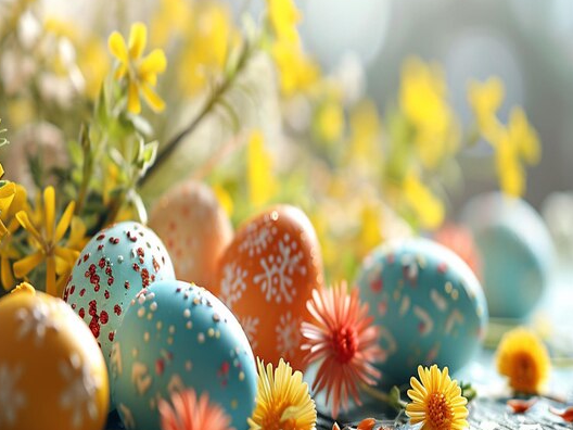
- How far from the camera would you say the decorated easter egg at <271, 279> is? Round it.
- 46 cm.
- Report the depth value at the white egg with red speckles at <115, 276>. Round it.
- 43 cm.
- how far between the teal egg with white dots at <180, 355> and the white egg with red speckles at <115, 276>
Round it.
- 5 cm.
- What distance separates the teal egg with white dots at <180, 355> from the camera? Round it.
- 40 cm.
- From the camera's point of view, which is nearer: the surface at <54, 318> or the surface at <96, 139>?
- The surface at <54, 318>.
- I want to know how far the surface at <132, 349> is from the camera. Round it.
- 40 cm.
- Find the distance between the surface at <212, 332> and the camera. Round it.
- 40 cm.
